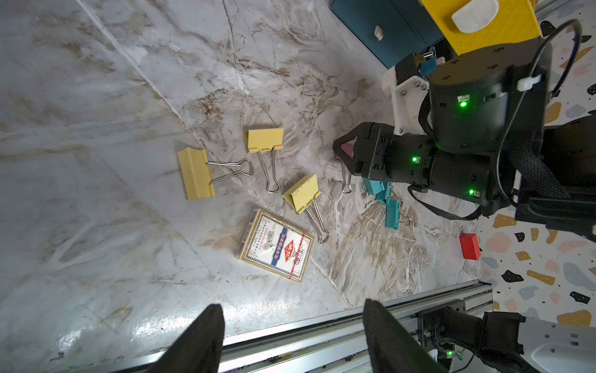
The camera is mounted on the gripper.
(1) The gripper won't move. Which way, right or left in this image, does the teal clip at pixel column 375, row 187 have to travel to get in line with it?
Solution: Left
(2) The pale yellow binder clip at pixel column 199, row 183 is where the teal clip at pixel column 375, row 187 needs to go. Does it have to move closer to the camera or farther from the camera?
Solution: Closer
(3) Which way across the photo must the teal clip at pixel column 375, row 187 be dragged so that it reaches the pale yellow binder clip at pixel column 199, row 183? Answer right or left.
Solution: Left
